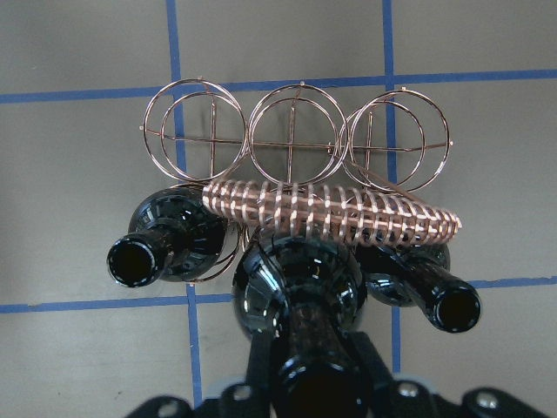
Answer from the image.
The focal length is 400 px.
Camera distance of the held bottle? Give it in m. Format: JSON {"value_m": 0.182}
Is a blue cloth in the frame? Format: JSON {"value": false}
